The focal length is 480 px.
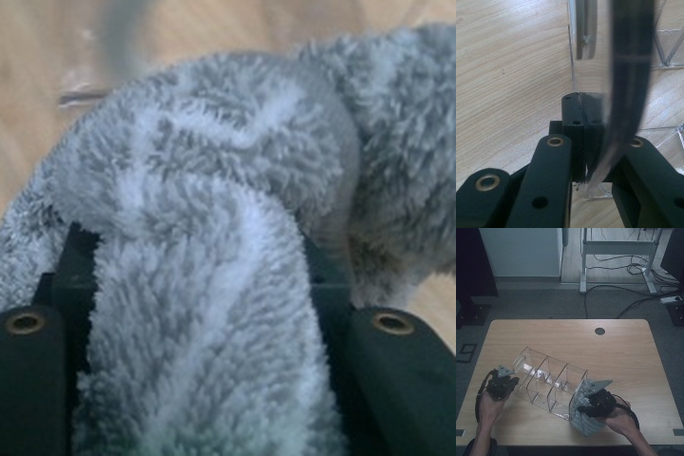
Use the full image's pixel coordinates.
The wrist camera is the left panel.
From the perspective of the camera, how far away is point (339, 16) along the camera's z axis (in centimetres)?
23.4

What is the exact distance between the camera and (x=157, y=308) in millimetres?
72

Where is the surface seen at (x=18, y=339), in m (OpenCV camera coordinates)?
(-0.031, 0.017, 0.066)

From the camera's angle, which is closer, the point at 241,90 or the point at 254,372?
the point at 254,372

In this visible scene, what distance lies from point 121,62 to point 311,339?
180 millimetres

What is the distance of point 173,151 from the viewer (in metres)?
0.085

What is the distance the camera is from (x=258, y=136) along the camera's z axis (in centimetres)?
8.7

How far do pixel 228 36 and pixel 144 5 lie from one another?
0.149 feet

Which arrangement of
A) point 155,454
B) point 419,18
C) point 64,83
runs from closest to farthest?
point 155,454 → point 64,83 → point 419,18

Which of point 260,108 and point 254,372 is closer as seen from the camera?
point 254,372

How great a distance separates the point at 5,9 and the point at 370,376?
0.241 m

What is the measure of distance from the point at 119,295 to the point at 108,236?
14 mm

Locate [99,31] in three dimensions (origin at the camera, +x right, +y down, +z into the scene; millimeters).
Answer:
(-62, -96, 221)

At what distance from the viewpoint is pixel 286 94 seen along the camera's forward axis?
9.1 cm

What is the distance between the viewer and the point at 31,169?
18.9 centimetres

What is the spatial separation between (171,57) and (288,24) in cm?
5.8

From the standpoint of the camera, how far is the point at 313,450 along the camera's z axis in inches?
2.63

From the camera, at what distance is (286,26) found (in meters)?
0.230

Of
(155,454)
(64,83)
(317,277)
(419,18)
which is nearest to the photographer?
(155,454)

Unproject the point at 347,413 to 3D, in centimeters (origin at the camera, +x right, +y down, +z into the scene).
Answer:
(1.7, 2.7, 7.3)

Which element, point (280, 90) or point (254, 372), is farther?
point (280, 90)

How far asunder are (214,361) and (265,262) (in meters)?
0.017

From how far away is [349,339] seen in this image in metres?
0.077
